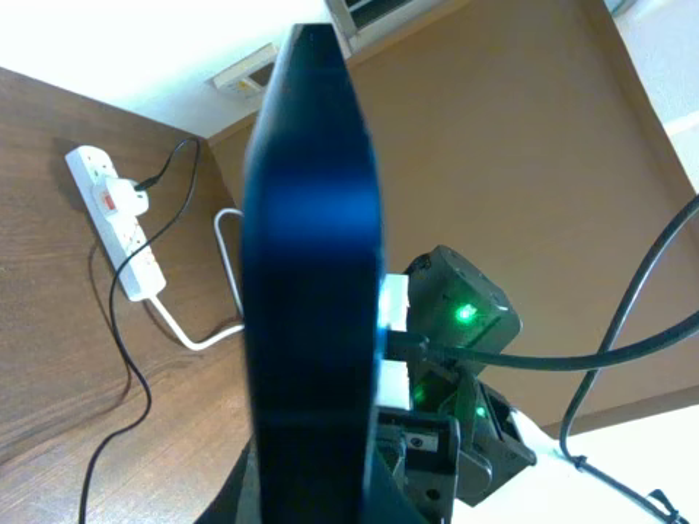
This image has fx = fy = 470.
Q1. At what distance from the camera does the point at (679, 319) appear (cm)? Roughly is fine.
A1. 83 cm.

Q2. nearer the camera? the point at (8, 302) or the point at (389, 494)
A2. The point at (389, 494).

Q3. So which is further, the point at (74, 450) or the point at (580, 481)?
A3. The point at (74, 450).

